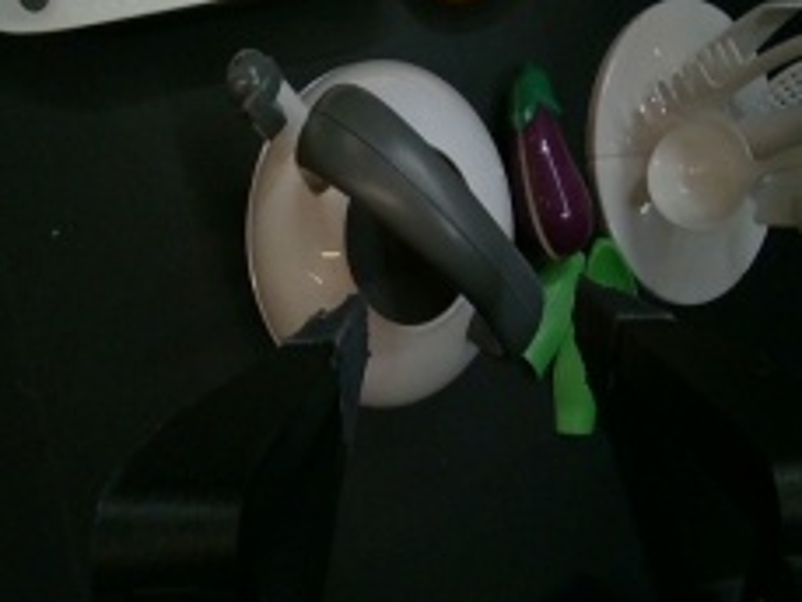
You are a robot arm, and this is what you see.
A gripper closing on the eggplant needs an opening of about 1.2 in.
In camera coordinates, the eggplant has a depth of 11.5 in.
